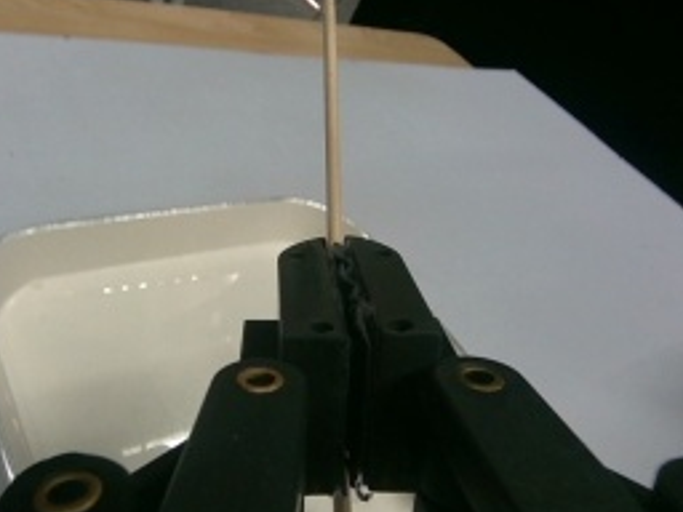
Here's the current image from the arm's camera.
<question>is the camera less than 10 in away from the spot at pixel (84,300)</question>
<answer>yes</answer>
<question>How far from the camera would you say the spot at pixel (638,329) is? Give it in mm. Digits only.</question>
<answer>312</answer>
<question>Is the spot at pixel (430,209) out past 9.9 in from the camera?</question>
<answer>yes</answer>
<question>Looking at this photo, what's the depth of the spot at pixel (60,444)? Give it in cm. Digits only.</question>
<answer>15</answer>
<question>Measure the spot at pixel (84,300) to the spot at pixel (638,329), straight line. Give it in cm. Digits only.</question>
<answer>27</answer>
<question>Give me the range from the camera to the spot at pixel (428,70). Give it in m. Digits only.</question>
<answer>0.46</answer>
